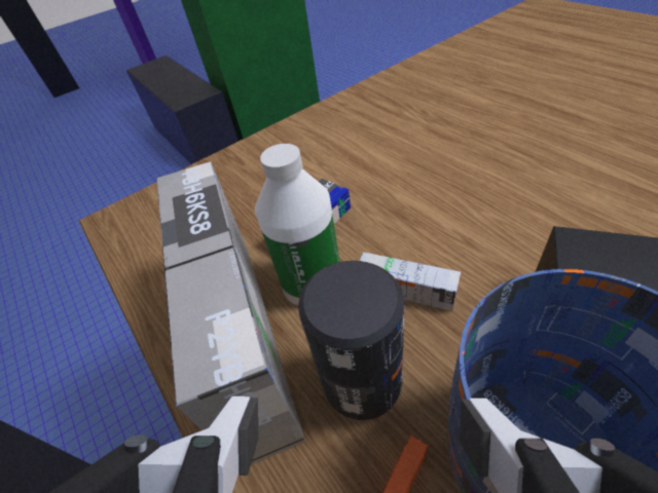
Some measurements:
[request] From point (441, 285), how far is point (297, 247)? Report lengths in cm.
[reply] 13.3
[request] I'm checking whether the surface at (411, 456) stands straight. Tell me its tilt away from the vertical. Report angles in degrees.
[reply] 90
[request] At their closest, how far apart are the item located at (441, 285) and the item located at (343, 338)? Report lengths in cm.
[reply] 5.7
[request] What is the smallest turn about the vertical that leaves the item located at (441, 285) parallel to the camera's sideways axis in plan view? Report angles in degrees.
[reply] 22
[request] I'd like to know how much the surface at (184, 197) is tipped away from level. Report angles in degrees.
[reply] 0
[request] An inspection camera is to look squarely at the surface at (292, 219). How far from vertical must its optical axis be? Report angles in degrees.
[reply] 59
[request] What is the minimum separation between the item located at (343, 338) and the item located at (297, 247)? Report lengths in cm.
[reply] 5.4
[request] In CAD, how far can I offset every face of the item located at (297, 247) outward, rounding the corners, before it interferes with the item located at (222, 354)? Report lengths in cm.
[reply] 2.2
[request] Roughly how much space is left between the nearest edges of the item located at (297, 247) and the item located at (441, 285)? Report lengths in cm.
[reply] 1.7
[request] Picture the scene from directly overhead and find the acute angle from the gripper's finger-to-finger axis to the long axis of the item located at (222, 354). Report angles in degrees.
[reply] 70
